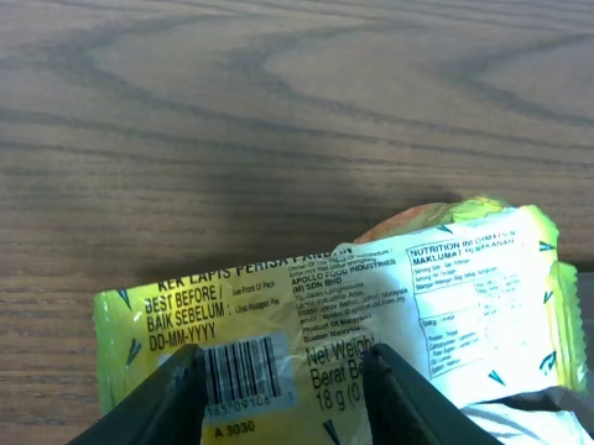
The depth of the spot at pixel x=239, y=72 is 0.20 metres.
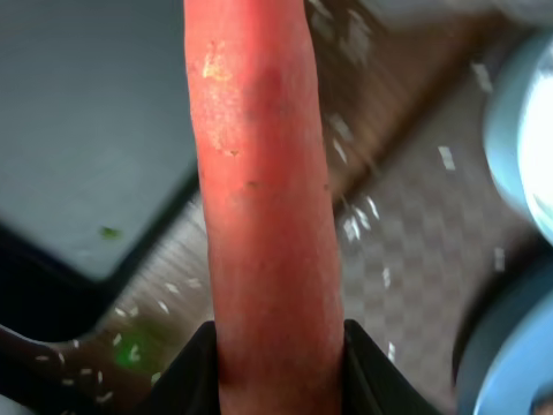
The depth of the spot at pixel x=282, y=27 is 0.08 metres.
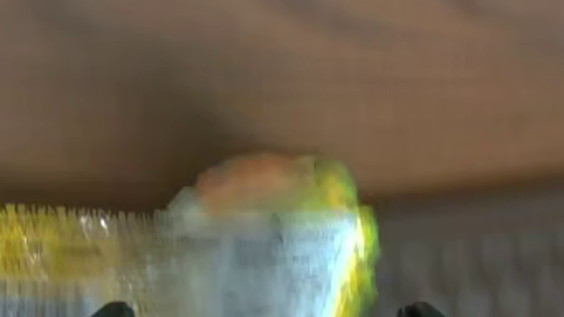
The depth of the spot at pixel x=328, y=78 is 0.24 metres.
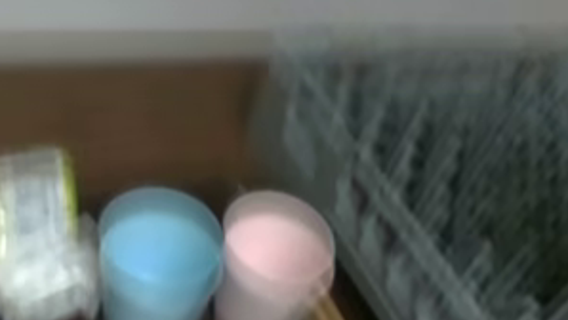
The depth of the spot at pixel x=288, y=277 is 0.42 metres.
